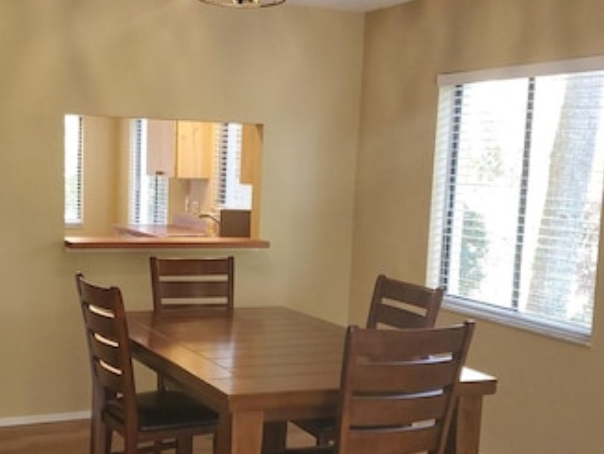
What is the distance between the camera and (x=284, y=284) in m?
5.24

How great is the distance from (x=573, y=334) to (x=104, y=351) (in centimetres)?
202

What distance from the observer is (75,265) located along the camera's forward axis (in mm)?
4603

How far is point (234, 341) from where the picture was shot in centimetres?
333

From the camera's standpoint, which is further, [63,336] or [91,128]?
[91,128]

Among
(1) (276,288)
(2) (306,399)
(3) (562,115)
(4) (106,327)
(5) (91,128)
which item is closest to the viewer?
(2) (306,399)

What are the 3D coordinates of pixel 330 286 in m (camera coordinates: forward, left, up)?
(5.37, -0.17, -0.36)

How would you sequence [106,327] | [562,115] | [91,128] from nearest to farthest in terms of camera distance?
[106,327] → [562,115] → [91,128]

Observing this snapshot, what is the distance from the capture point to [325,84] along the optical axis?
5211 mm

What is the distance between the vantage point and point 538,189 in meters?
4.21

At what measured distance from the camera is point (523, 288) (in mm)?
4290

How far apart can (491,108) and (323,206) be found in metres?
1.23

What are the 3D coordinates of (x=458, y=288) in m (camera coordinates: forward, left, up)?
(4.70, -0.80, -0.32)

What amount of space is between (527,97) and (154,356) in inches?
87.0

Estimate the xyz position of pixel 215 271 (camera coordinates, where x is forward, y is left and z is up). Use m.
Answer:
(4.14, 0.40, -0.21)

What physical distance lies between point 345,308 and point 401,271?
1.86 ft

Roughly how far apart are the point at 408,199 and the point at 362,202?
0.43m

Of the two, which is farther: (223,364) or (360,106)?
(360,106)

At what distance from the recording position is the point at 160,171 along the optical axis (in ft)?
23.4

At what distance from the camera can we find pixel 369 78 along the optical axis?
5.26 m

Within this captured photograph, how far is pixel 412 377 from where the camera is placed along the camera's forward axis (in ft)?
8.54

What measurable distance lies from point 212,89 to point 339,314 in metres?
1.56

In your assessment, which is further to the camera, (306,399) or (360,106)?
(360,106)
